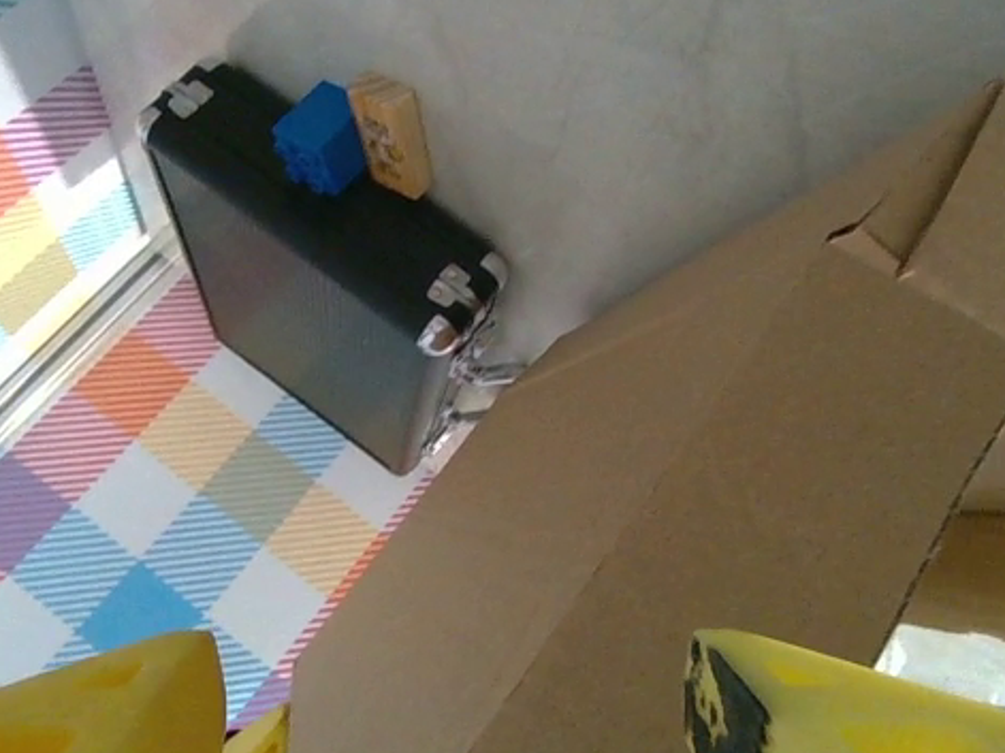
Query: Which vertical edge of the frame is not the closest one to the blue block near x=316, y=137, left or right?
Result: right
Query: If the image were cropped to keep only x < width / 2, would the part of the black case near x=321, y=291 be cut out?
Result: no
